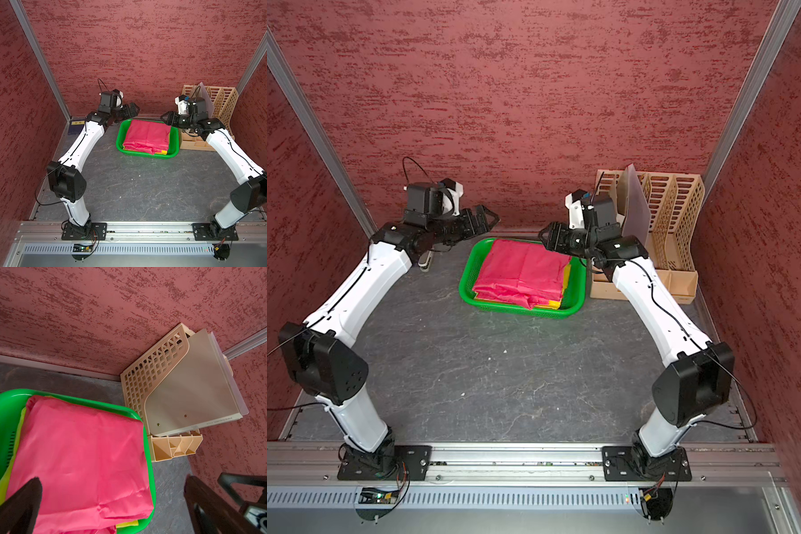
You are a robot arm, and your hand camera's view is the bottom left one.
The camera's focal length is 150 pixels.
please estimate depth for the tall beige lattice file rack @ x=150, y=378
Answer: 0.488 m.
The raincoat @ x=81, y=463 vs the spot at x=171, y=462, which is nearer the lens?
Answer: The raincoat @ x=81, y=463.
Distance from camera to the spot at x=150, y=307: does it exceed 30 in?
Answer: No.
